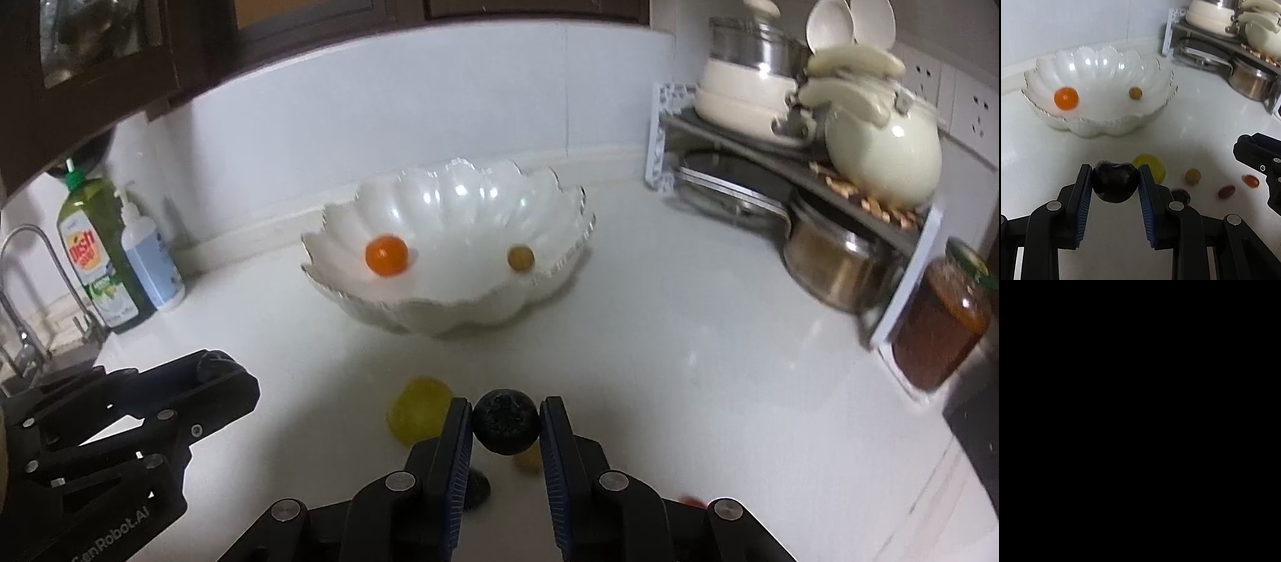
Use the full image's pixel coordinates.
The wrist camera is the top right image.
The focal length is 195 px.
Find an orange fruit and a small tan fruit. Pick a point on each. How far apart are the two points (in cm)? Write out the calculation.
Orange fruit: pixel (1066, 98), depth ≈ 33.4 cm
Small tan fruit: pixel (1135, 92), depth ≈ 37.5 cm
Offset in the image plane ≈ 12.6 cm
Depth offset = 37.5 − 33.4 = 4.1 cm
Straight-line distance = √(offset in the image plane² + depth offset²) = √(12.6² + 4.1²) = 13.3 cm
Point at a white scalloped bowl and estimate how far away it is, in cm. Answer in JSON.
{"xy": [1098, 123], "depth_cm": 24.4}
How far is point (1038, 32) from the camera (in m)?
0.379
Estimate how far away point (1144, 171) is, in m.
0.109
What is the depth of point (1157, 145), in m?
0.306
